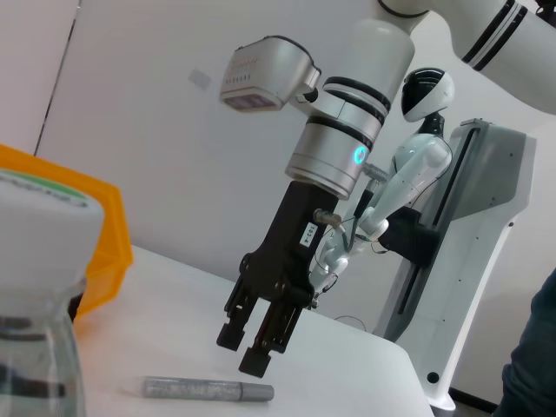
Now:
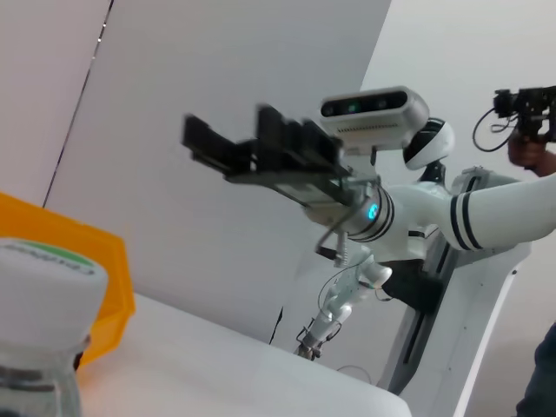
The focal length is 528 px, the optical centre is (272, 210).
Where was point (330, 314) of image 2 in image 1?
[327, 266]
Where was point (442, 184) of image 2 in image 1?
[441, 136]
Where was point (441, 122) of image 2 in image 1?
[441, 73]
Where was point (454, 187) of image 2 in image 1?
[453, 139]
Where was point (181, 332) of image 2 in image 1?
[179, 283]
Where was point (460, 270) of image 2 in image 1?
[456, 223]
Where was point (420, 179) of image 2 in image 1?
[419, 131]
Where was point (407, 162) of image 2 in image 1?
[405, 113]
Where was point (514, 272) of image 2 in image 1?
[511, 224]
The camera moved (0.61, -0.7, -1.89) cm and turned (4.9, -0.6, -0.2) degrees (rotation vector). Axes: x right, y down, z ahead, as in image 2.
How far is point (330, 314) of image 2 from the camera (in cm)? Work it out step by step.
In image 1: (327, 266)
Lens distortion: small
Without the rotation = (327, 266) rotated by (-4.9, 0.6, 0.2) degrees = (333, 312)
Shift in x = 333 - 330 = 3 px, too small to triangulate
Depth by eye ≈ 192.6 cm
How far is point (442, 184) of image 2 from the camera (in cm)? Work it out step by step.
In image 1: (441, 136)
Lens distortion: small
Without the rotation = (441, 136) rotated by (-4.9, 0.6, 0.2) degrees = (446, 182)
Shift in x = 446 - 442 = 4 px, too small to triangulate
Depth by eye ≈ 203.9 cm
